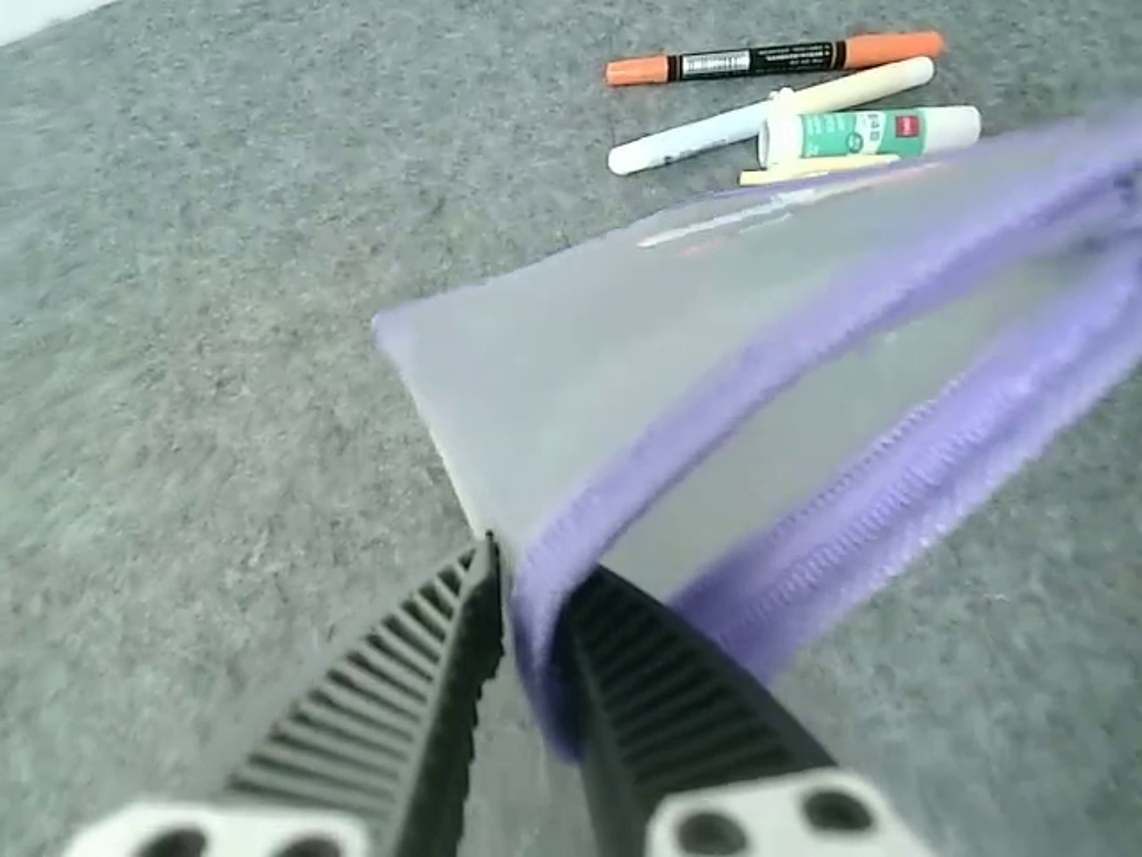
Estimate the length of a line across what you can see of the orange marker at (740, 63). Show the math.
Physical span ≈ 14.3 cm
Endpoints: (607, 77), (942, 43)
Apparent span = √((942 − 607)² + (77 − 43)²) = 337 px
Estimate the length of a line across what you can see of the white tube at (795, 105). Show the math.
Physical span ≈ 14.2 cm
Endpoints: (610, 163), (932, 64)
Apparent span = √((932 − 610)² + (163 − 64)²) = 337 px
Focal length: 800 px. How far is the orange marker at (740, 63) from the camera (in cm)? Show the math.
Distance from the camera = focal length × physical span ÷ apparent span = 800 × 14.3 ÷ 337 = 33.9 cm
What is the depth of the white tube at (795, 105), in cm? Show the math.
Distance from the camera = focal length × physical span ÷ apparent span = 800 × 14.2 ÷ 337 = 33.7 cm
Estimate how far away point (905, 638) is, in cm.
25.4
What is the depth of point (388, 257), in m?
0.318
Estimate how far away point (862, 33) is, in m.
0.355
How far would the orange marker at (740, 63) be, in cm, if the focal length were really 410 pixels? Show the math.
Distance from the camera = focal length × physical span ÷ apparent span = 410 × 14.3 ÷ 337 = 17.4 cm
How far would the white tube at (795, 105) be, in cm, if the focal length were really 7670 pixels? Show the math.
Distance from the camera = focal length × physical span ÷ apparent span = 7670 × 14.2 ÷ 337 = 323.2 cm
